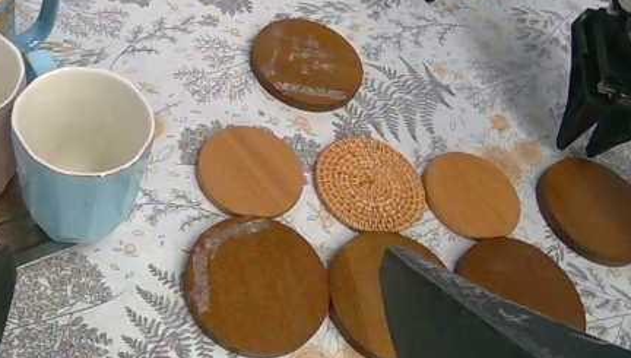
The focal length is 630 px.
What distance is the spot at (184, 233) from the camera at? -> about 47.4 cm
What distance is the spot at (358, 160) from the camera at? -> about 56.5 cm
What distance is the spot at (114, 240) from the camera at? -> about 45.0 cm
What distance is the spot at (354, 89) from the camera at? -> about 60.5 cm
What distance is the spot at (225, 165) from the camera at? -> about 51.2 cm
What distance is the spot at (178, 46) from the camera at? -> about 57.6 cm
